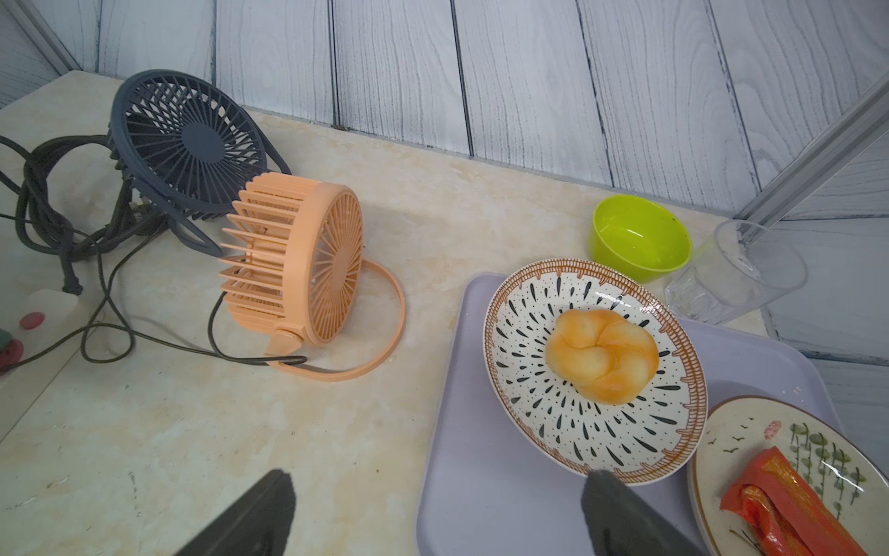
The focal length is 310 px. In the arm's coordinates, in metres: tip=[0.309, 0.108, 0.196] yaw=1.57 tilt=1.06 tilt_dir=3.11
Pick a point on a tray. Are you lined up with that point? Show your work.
Tray: at (498, 499)
Where the gripper would land if lowered vertically: (428, 504)
Gap right in the picture: about 0.057 m
Gap up in the picture: about 0.004 m
Picture right, in the arm's axes = (cos(yaw), sin(yaw)) = (cos(1.57), sin(1.57)) = (0.001, 1.000)
Picture up, in the arm's axes = (-sin(yaw), cos(yaw)) = (-1.000, 0.001)
Move = gap right * picture right + gap up * picture up = 0.057 * (0.001, 1.000) + 0.004 * (-1.000, 0.001) = (-0.004, 0.057) m
New position = tip + move = (0.309, 0.108) + (-0.004, 0.057) = (0.305, 0.165) m
Distance to move = sqrt((-0.004)^2 + 0.057^2) = 0.057 m
Lined up (within 0.02 m)? 0.057 >= 0.02, so no
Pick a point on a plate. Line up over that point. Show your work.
Plate: at (637, 439)
Where the gripper would land if lowered vertically: (428, 504)
Gap right in the picture: about 0.178 m
Gap up in the picture: about 0.046 m
Picture right, in the arm's axes = (cos(yaw), sin(yaw)) = (cos(1.57), sin(1.57)) = (0.001, 1.000)
Picture up, in the arm's axes = (-sin(yaw), cos(yaw)) = (-1.000, 0.001)
Move = gap right * picture right + gap up * picture up = 0.178 * (0.001, 1.000) + 0.046 * (-1.000, 0.001) = (-0.046, 0.178) m
New position = tip + move = (0.309, 0.108) + (-0.046, 0.178) = (0.263, 0.286) m
Distance to move = sqrt((-0.046)^2 + 0.178^2) = 0.184 m
Lined up before the move (within 0.02 m)? 0.184 >= 0.02, so no
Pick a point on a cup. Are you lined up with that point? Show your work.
Cup: at (736, 276)
Where the gripper would land if lowered vertically: (428, 504)
Gap right in the picture: about 0.278 m
Gap up in the picture: about 0.168 m
Picture right, in the arm's axes = (cos(yaw), sin(yaw)) = (cos(1.57), sin(1.57)) = (0.001, 1.000)
Picture up, in the arm's axes = (-sin(yaw), cos(yaw)) = (-1.000, 0.001)
Move = gap right * picture right + gap up * picture up = 0.278 * (0.001, 1.000) + 0.168 * (-1.000, 0.001) = (-0.168, 0.278) m
New position = tip + move = (0.309, 0.108) + (-0.168, 0.278) = (0.141, 0.386) m
Distance to move = sqrt((-0.168)^2 + 0.278^2) = 0.325 m
Lined up (within 0.02 m)? 0.325 >= 0.02, so no
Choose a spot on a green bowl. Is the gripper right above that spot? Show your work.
Green bowl: at (640, 240)
Where the gripper would land if lowered vertically: (428, 504)
Gap right in the picture: about 0.262 m
Gap up in the picture: about 0.270 m
Picture right, in the arm's axes = (cos(yaw), sin(yaw)) = (cos(1.57), sin(1.57)) = (0.001, 1.000)
Picture up, in the arm's axes = (-sin(yaw), cos(yaw)) = (-1.000, 0.001)
Move = gap right * picture right + gap up * picture up = 0.262 * (0.001, 1.000) + 0.270 * (-1.000, 0.001) = (-0.270, 0.262) m
New position = tip + move = (0.309, 0.108) + (-0.270, 0.262) = (0.039, 0.370) m
Distance to move = sqrt((-0.270)^2 + 0.262^2) = 0.376 m
Lined up (within 0.02 m)? 0.376 >= 0.02, so no
